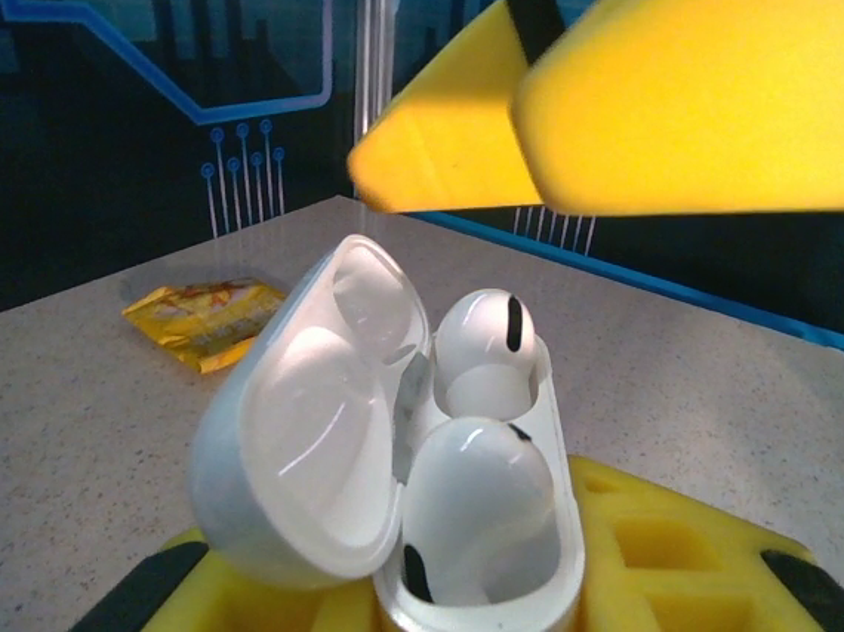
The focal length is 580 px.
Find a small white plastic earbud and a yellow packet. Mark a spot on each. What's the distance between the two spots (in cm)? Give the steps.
Small white plastic earbud: pixel (484, 342), depth ≈ 7.9 cm
Yellow packet: pixel (209, 324), depth ≈ 51.2 cm
Offset across the image ≈ 24.0 cm
Depth offset = 51.2 − 7.9 = 43.3 cm
Total distance = √(offset across the image² + depth offset²) = √(24.0² + 43.3²) = 49.5 cm
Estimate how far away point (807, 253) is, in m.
0.657
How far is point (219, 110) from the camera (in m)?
0.667
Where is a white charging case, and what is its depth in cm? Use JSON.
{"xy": [314, 428], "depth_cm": 5.6}
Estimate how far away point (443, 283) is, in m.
0.662
